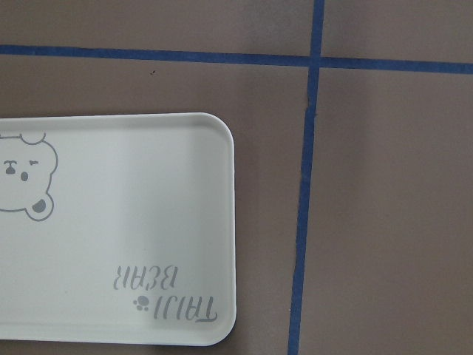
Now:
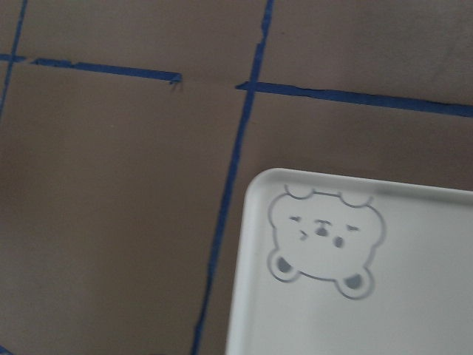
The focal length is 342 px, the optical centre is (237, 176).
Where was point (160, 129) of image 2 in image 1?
out of view
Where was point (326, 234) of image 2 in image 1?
[14, 171]
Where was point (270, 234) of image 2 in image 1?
out of view
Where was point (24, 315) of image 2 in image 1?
out of view
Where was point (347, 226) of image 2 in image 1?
[29, 161]
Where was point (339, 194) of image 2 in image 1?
[20, 136]
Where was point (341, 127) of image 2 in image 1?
[16, 77]
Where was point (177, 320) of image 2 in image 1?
out of view
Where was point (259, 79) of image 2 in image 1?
out of view
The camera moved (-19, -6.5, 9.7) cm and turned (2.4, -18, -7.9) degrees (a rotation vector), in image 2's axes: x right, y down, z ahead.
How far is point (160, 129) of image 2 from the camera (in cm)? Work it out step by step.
Same point in image 1: out of view, so can't triangulate
Estimated depth ≈ 39.3 cm
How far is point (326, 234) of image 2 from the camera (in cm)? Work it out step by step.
Same point in image 1: (14, 171)
Lens distortion: small
Corrected for the turn = (14, 171) rotated by (-2.4, 18, 7.9) degrees = (146, 165)
Parallax in x = 146 - 326 = -180 px
Pixels from centre = 146 - 237 = -91 px
Depth = (focal length × move right - pixels from centre × move ahead) / parallax = (342 × (-19) - (-91) × 9.7) / (-180) = (-6498 - (-882.7)) / (-180) = -5615.3 / (-180) = 31.2 cm
